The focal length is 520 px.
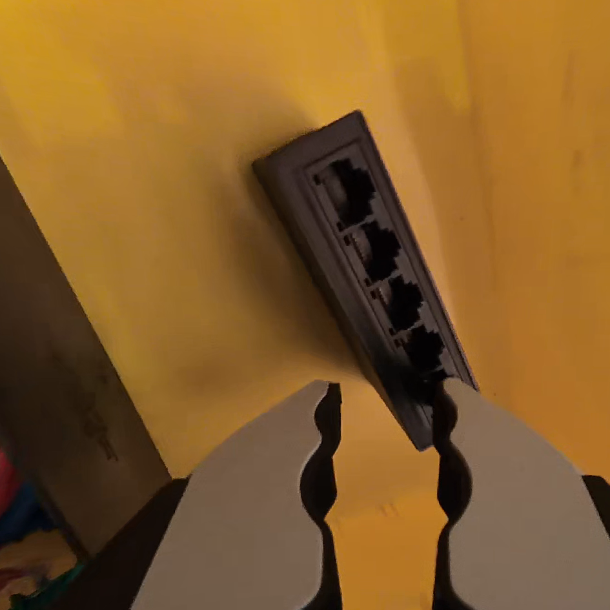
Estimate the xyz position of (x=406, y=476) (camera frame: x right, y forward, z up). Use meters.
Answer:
(0.042, 0.199, -0.070)

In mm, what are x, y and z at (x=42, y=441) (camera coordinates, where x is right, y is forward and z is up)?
(-49, 106, -28)

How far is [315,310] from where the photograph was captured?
0.591 feet

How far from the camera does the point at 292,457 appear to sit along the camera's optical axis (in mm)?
98

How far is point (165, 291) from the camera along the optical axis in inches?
6.76

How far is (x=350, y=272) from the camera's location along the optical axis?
13.3 centimetres

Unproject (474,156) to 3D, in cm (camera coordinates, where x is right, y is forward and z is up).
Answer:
(5.7, 17.7, 4.6)

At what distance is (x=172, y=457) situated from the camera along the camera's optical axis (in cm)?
18.2

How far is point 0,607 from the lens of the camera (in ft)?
0.604

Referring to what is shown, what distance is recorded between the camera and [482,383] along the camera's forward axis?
0.196m

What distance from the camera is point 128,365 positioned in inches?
6.84

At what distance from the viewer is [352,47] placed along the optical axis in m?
0.168
